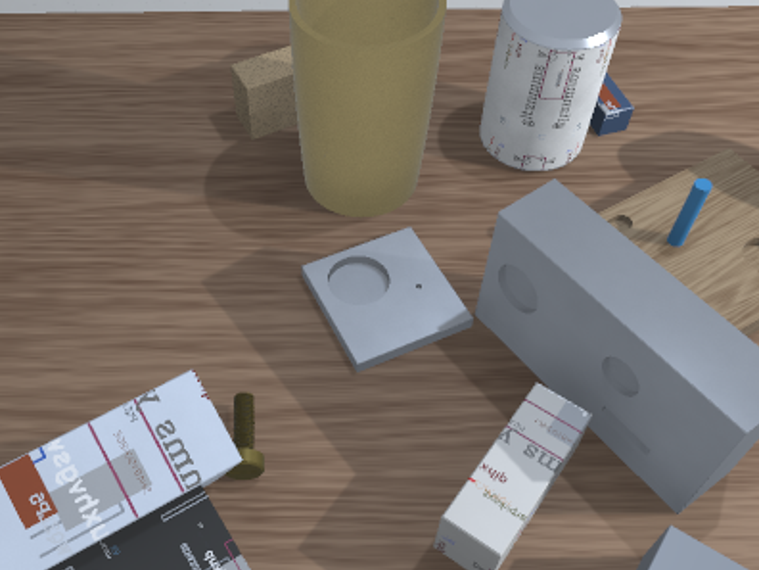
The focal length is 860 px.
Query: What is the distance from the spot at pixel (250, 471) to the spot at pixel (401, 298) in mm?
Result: Roughly 147 mm
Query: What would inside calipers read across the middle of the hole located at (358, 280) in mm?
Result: Roughly 40 mm
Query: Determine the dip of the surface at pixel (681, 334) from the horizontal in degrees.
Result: Roughly 0°
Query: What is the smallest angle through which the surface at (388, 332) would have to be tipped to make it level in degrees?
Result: Roughly 0°
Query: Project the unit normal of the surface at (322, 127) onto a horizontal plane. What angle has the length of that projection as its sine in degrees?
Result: Roughly 88°
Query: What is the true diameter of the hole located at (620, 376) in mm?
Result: Roughly 24 mm
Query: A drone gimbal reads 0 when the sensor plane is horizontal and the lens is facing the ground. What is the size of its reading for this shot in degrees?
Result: Roughly 38°
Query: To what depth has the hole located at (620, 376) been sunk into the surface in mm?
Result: Roughly 5 mm
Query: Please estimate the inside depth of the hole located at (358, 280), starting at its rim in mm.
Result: Roughly 7 mm
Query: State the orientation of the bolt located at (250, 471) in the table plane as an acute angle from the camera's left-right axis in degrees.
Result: Roughly 85°
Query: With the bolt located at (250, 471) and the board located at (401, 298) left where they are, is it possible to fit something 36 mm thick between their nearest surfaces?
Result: Yes
